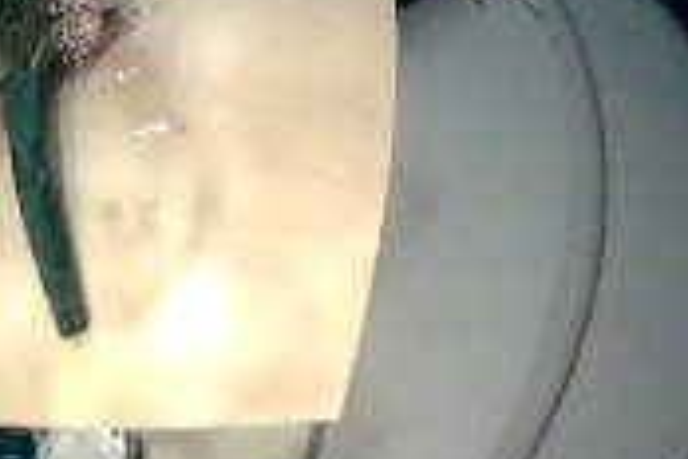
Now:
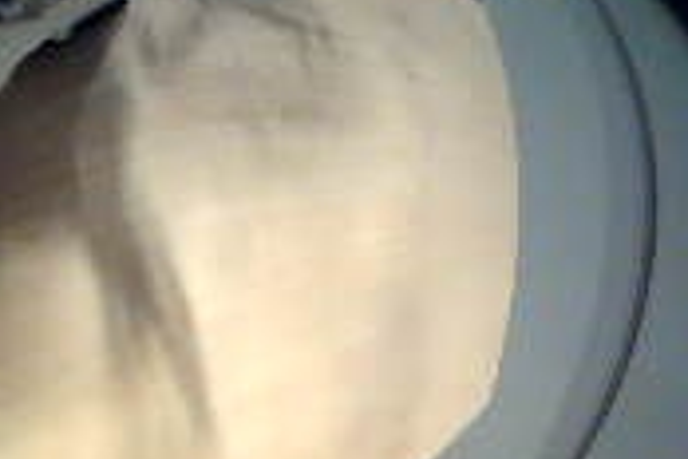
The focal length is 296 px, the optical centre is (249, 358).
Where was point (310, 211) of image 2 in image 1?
[228, 286]
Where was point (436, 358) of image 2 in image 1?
[280, 354]
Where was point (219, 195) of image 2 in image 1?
[205, 277]
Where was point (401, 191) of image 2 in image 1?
[265, 287]
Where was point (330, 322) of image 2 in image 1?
[227, 316]
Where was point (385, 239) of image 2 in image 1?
[254, 299]
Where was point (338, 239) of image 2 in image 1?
[235, 295]
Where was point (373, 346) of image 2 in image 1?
[243, 332]
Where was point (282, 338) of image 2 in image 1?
[211, 314]
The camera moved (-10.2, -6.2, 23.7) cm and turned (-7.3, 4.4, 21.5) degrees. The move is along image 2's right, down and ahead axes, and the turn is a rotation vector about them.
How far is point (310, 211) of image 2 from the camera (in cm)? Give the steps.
Same point in image 1: (228, 286)
Lens distortion: too large to triangulate
Estimated depth ≈ 7.8 cm
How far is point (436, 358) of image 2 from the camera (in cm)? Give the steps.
Same point in image 1: (280, 354)
Lens distortion: too large to triangulate
Estimated depth ≈ 14.2 cm
